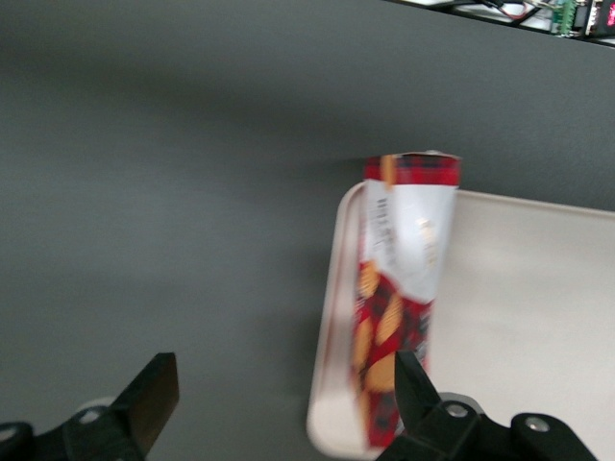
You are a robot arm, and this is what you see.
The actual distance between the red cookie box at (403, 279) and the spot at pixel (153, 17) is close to 30.9 cm.
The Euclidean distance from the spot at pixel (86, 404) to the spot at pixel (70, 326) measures 8.0 cm.
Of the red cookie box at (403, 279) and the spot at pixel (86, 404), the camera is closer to the red cookie box at (403, 279).
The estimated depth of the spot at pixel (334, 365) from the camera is 35.4 cm.
